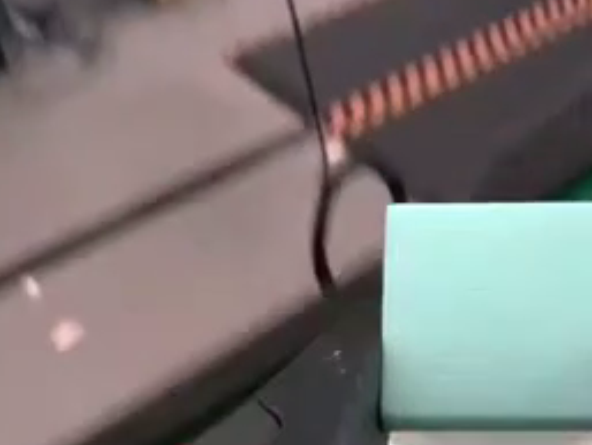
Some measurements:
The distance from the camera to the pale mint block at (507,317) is 0.09 metres.
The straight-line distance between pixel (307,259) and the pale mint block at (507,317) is 1.46 metres.
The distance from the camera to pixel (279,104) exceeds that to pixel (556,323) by 1.89 metres.
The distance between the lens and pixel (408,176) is 1.69 metres.
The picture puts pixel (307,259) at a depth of 1.55 metres.
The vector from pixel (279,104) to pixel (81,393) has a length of 0.91 metres.
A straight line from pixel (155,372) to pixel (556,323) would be 1.35 metres long.
